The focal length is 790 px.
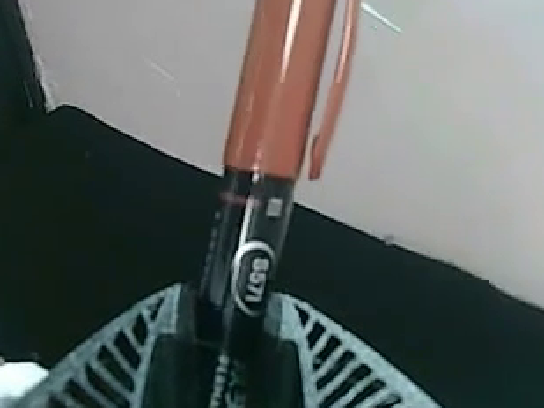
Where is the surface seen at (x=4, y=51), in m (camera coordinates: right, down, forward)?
(-0.252, -0.144, 0.753)

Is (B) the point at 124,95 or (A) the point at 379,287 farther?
(B) the point at 124,95

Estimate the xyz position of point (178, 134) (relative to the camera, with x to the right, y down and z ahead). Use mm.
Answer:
(-81, -60, 688)

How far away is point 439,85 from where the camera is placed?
0.474 meters

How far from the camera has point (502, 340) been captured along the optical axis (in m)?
0.461

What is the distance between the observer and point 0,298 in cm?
52.6

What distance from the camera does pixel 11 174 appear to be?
63.6 cm

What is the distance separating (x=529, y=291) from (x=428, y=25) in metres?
0.186

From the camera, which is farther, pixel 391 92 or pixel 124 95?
pixel 124 95

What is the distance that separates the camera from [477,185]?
49.7 centimetres

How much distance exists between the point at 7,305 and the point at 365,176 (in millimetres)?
255

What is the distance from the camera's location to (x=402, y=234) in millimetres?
565

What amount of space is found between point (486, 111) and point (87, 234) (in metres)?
0.289

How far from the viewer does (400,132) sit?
51.6 cm

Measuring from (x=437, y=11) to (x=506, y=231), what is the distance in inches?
5.81

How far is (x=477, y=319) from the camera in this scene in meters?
0.475
